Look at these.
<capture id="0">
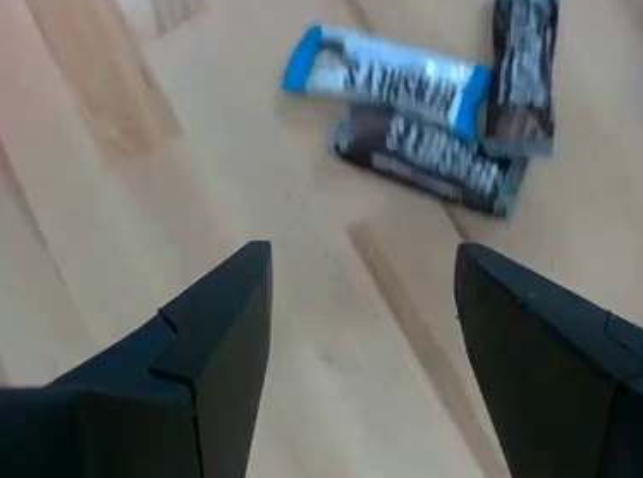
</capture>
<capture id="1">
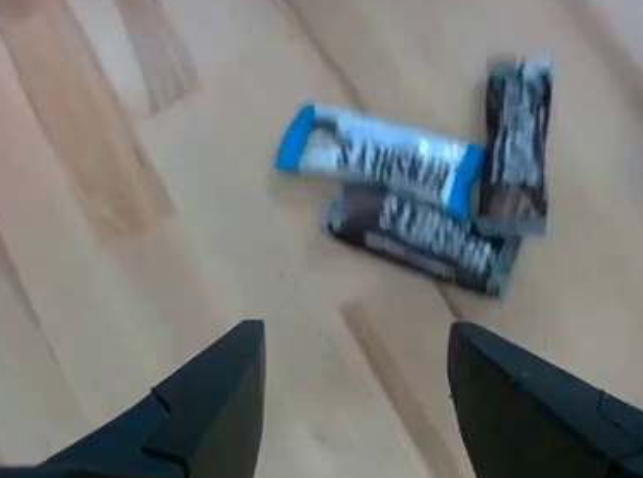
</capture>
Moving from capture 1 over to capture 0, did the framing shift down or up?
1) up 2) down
2
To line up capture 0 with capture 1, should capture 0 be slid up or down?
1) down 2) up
1
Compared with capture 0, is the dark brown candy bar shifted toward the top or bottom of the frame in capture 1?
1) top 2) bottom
2
